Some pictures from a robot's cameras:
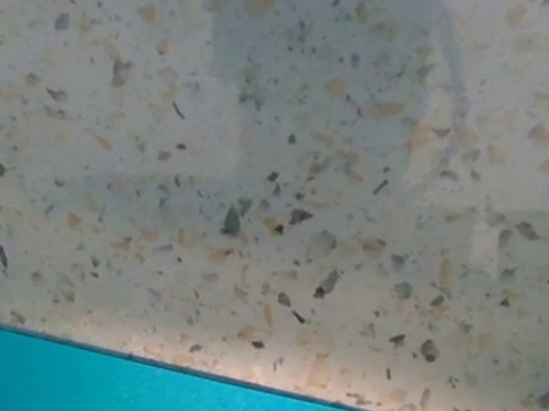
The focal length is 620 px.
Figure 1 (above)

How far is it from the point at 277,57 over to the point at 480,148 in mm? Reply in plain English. Roughly 29 mm.
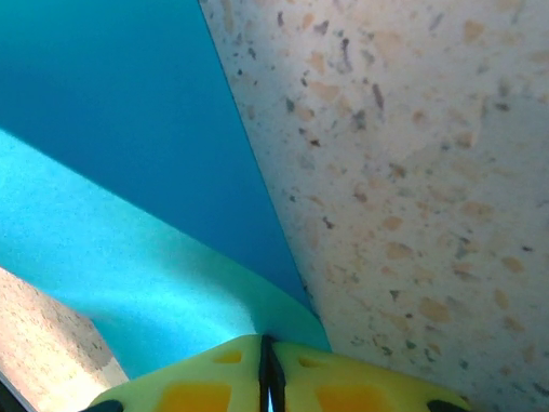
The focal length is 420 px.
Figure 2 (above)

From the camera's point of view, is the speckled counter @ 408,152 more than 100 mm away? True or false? False.
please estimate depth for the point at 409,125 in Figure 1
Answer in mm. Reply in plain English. Approximately 83 mm.
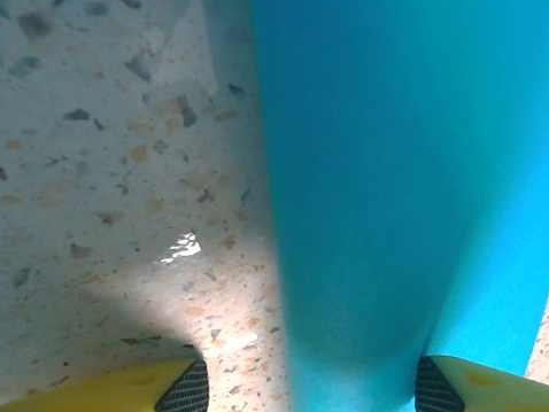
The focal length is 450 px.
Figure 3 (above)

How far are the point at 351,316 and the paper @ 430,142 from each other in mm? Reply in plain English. It's about 39 mm.
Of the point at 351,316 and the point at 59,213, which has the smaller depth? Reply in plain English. The point at 59,213 is nearer.
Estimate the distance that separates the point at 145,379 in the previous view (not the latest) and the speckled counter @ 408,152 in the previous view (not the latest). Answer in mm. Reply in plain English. Estimated: 54 mm.
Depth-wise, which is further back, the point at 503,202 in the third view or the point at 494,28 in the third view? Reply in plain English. The point at 503,202 in the third view is the farther one.
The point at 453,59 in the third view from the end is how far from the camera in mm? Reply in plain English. Somewhere near 80 mm.
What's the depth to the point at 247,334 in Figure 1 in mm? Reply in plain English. I'd estimate 91 mm.
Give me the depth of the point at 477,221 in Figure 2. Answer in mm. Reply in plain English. 52 mm.
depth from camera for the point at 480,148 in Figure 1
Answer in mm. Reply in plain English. Its depth is about 83 mm.
